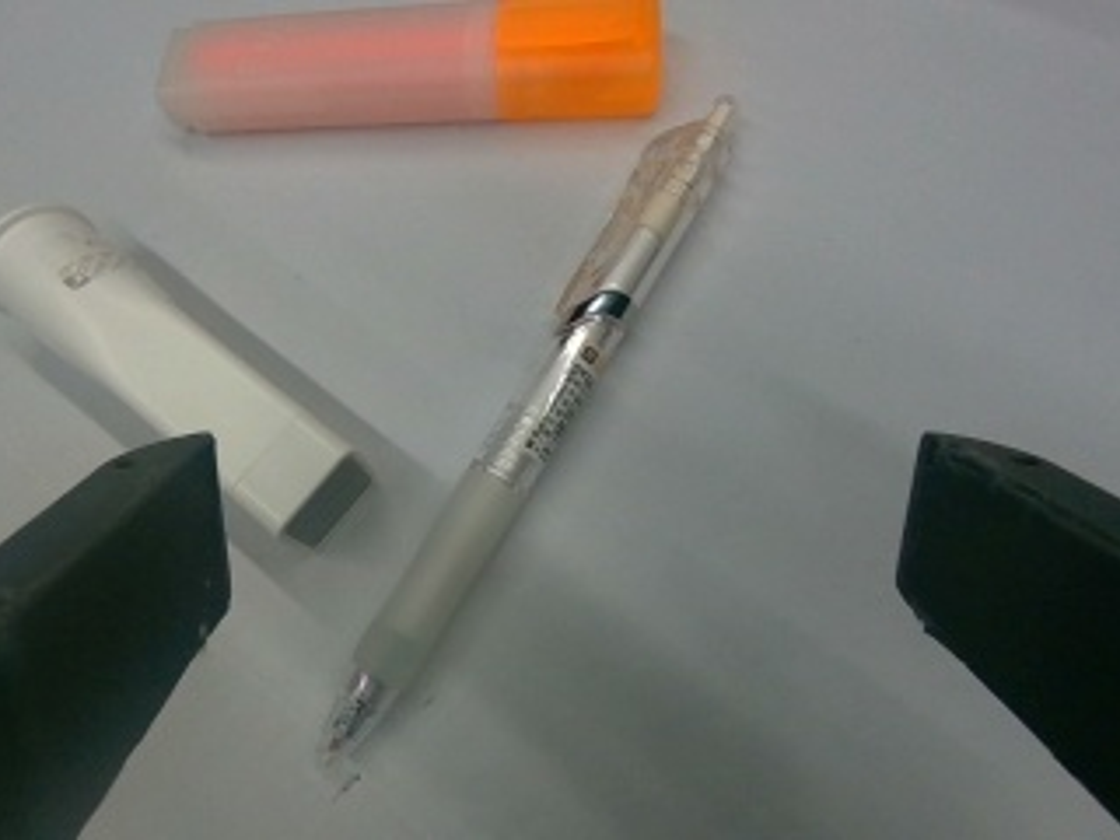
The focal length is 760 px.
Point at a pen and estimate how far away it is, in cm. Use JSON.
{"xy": [670, 183], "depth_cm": 15.8}
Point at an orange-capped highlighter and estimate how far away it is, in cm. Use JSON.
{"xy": [509, 61], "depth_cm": 16.2}
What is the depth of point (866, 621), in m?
0.13
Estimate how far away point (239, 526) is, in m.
0.15
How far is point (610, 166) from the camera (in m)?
0.17
